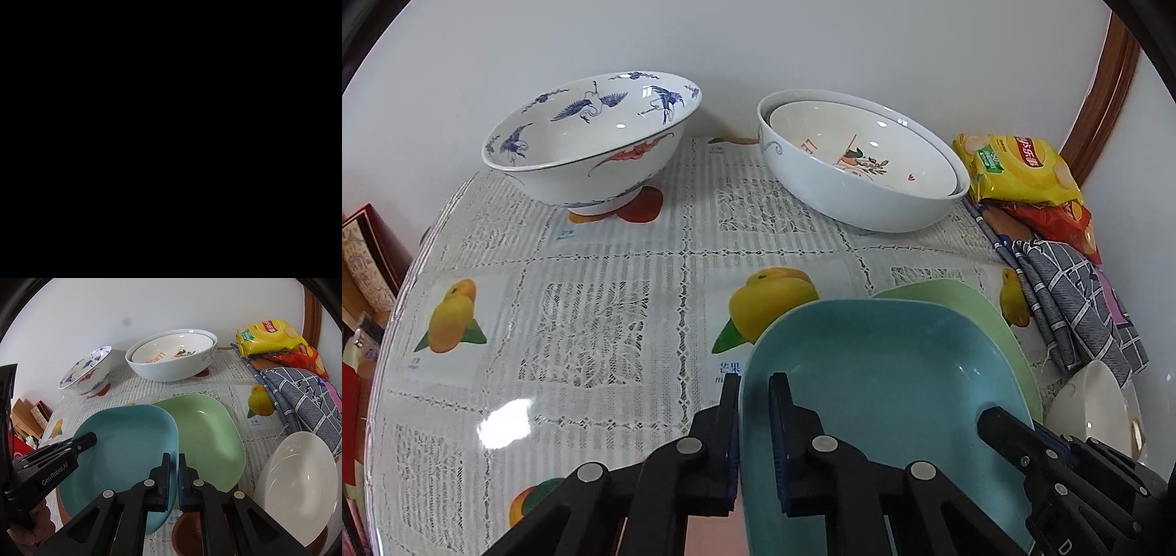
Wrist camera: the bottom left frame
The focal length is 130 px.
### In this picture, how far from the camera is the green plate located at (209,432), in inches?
Maybe 7.0 inches.

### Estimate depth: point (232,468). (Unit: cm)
It's roughly 12.9 centimeters from the lens.

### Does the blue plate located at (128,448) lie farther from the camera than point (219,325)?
No.

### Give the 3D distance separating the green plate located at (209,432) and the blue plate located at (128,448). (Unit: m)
Around 0.111 meters, point to point.

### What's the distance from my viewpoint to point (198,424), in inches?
Estimated at 7.4 inches.

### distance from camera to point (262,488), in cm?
I'd say 7.9 centimeters.

